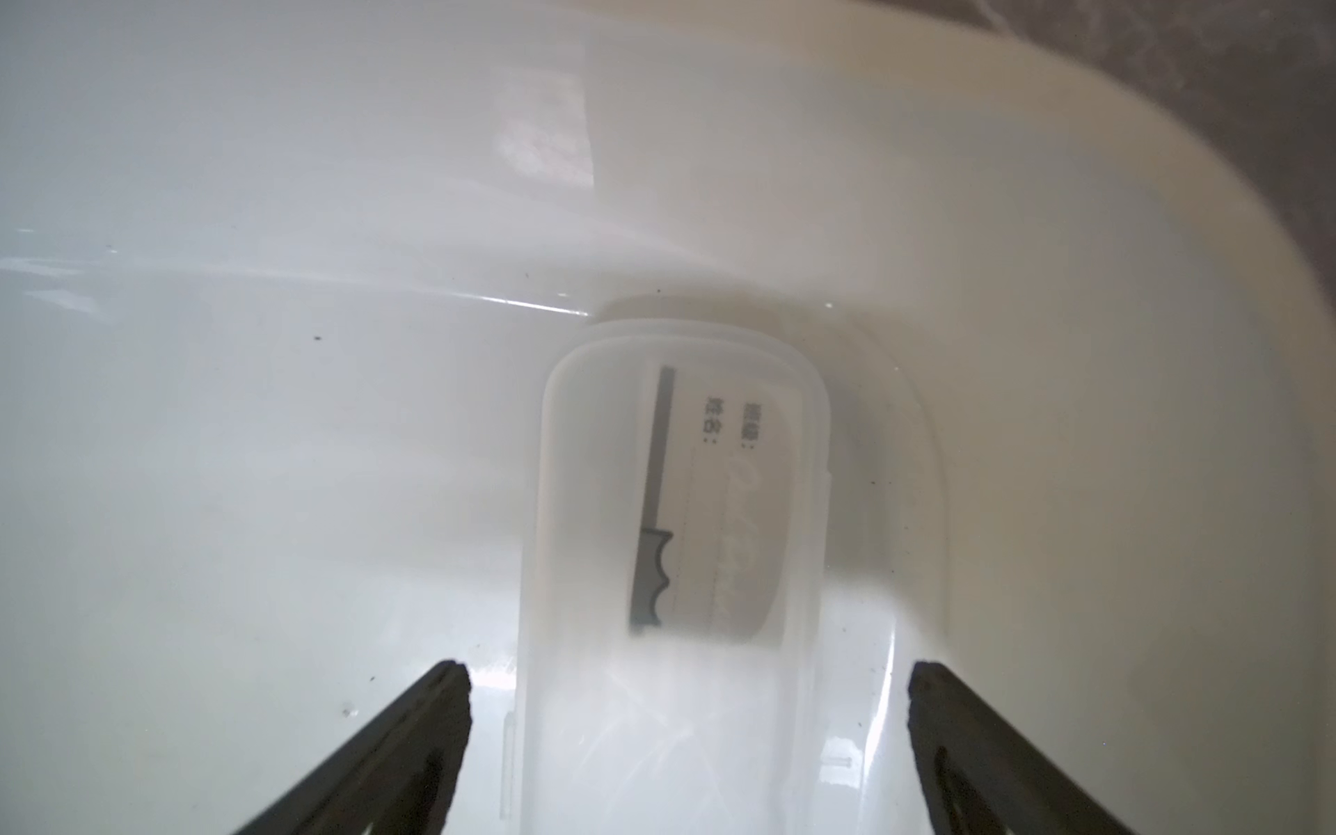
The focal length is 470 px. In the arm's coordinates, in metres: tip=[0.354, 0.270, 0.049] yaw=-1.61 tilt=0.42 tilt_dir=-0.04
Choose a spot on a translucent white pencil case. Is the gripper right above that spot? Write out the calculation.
Translucent white pencil case: at (672, 578)
Where the gripper would land: (675, 625)
Offset right in the picture ≈ -0.001 m
Offset up in the picture ≈ 0.012 m
Picture right, in the arm's axes = (cos(yaw), sin(yaw)) = (cos(-1.61), sin(-1.61)) = (-0.039, -0.999)
Picture up, in the arm's axes = (-sin(yaw), cos(yaw)) = (0.999, -0.039)
Move = offset right × picture right + offset up × picture up = -0.001 × (-0.039, -0.999) + 0.012 × (0.999, -0.039) = (0.012, 0.001) m
Target = tip + move = (0.354, 0.270) + (0.012, 0.001) = (0.366, 0.271) m
Length of the move = √(0.012² + 0.001²) = 0.012 m
Lined up (within 0.02 m)? 0.012 < 0.02, so yes
